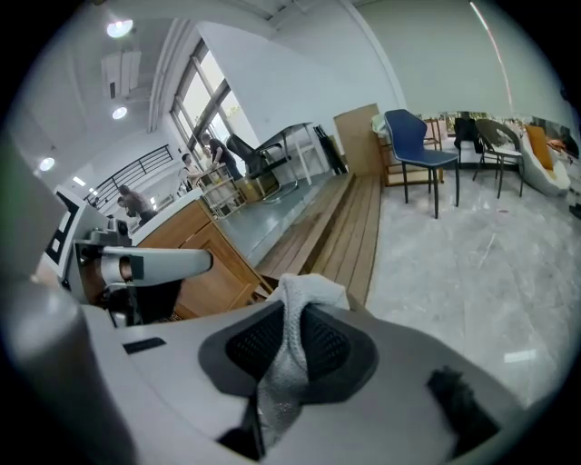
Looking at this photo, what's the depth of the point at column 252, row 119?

about 199.5 centimetres

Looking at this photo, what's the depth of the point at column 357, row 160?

about 168.6 centimetres

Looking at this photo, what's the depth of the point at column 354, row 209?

about 113.7 centimetres

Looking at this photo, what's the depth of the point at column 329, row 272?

about 74.0 centimetres

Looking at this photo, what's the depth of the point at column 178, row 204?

about 28.7 centimetres

